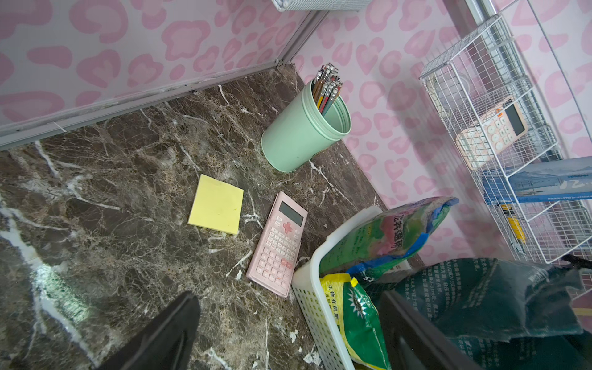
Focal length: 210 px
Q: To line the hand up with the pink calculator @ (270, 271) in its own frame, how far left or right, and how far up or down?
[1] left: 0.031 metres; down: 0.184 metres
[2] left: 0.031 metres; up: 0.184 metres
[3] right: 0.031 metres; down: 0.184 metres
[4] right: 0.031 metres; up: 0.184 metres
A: 1
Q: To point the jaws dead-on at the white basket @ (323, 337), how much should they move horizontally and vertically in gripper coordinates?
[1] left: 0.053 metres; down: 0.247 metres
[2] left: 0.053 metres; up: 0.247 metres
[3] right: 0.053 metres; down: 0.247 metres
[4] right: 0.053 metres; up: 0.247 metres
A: 3
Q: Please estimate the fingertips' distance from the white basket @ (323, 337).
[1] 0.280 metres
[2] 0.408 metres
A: 1
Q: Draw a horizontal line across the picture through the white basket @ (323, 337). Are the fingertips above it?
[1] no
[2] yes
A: 2
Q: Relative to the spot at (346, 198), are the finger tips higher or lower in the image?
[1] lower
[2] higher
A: 1
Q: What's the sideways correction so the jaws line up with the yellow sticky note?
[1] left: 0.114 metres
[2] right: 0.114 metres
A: 1
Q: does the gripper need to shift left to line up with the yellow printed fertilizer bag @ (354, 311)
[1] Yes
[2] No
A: 2
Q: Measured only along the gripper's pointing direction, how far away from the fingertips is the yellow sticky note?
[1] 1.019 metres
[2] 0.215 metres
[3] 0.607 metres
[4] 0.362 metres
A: 2
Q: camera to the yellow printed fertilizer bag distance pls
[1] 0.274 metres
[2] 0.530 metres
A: 1
